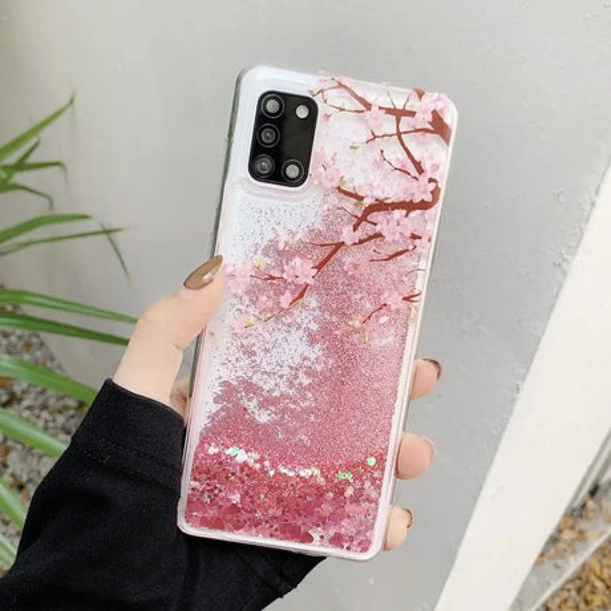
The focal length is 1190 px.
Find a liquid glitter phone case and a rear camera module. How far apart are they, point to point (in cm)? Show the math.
Liquid glitter phone case: pixel (314, 314), depth ≈ 41.6 cm
Rear camera module: pixel (282, 138), depth ≈ 39.9 cm
Gap in the image plane ≈ 6.0 cm
Depth gap = 41.6 - 39.9 = 1.7 cm
Distance = √(gap in the image plane² + depth gap²) = √(6.0² + 1.7²) = 6.2 cm
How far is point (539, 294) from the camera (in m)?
0.394
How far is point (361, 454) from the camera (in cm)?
42.8
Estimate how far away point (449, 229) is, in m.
0.417
